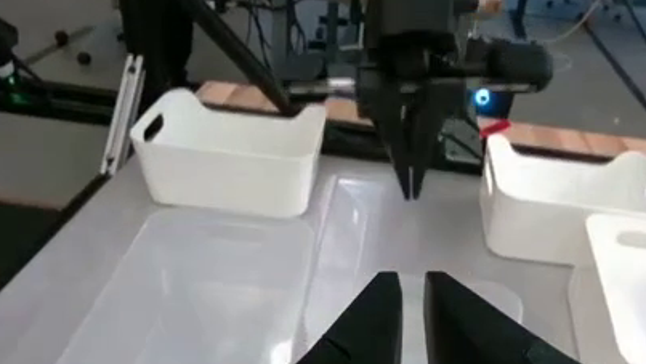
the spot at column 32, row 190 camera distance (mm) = 1985
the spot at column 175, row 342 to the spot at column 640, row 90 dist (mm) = 3352
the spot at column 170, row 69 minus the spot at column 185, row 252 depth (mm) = 158
